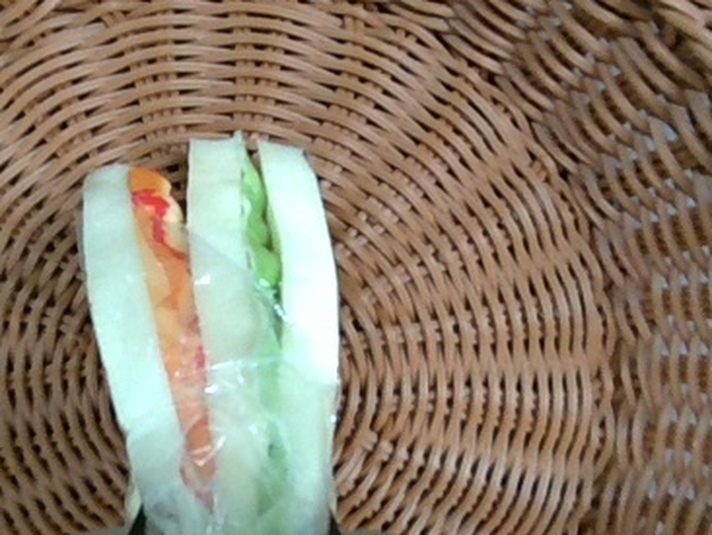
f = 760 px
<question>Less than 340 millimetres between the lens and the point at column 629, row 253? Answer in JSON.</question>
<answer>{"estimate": true}</answer>
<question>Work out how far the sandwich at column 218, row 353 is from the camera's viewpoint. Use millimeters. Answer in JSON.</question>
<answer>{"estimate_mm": 152}</answer>
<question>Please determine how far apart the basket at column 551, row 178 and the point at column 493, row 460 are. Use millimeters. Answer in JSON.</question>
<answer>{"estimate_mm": 82}</answer>
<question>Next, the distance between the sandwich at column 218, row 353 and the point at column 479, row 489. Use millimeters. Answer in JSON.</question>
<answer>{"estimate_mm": 103}</answer>
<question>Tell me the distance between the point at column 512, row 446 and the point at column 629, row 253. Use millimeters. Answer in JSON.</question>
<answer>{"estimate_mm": 63}</answer>
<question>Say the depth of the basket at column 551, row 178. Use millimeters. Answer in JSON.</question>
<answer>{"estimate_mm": 218}</answer>
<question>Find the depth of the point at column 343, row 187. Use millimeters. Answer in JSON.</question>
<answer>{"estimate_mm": 212}</answer>
